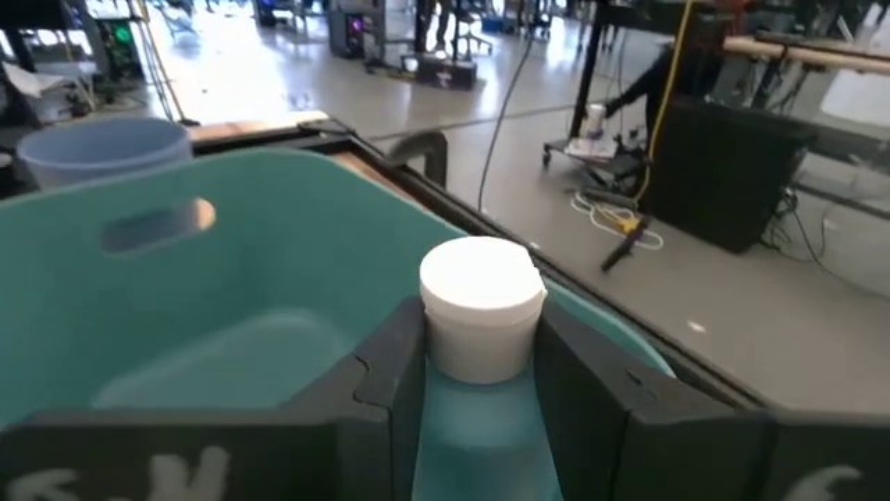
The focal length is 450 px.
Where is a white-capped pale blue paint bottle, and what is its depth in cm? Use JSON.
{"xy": [479, 301], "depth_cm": 8.9}
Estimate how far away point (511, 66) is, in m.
4.873
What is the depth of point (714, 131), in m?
1.949
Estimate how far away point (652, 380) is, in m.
0.068
